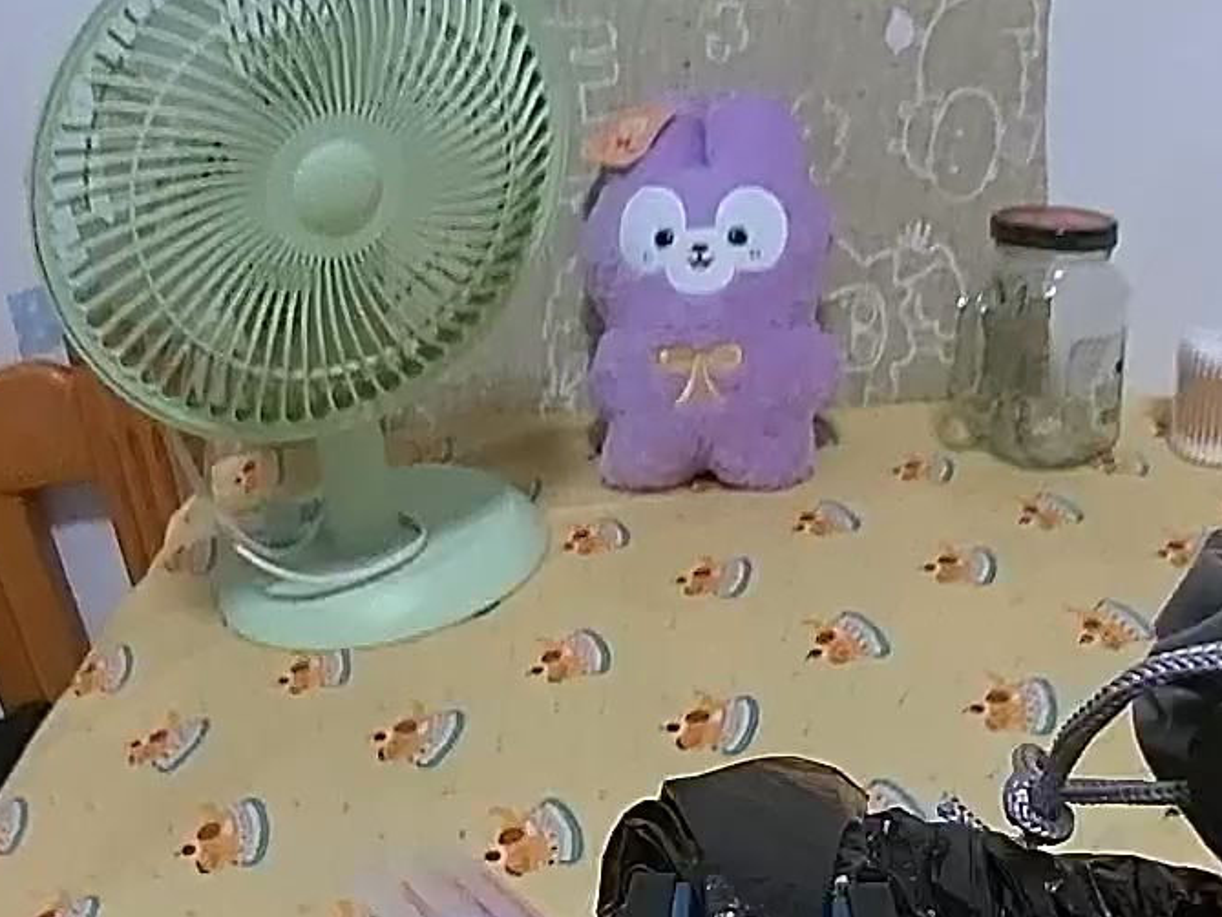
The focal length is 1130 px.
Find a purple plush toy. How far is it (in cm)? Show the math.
Position in the image: (709, 227)
Edges: (595, 299), (821, 287)
Size in the image = sqrt((821 - 595)^2 + (299 - 287)^2) = 226 px
Real size ≈ 12.4 cm
Distance from the camera = focal length * real size / size in the image = 1130 * 12.4 / 226 = 62.0 cm
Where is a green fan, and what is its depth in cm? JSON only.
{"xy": [293, 145], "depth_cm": 35.0}
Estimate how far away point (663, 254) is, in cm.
58.0
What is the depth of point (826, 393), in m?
0.613
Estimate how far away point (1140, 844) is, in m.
0.357
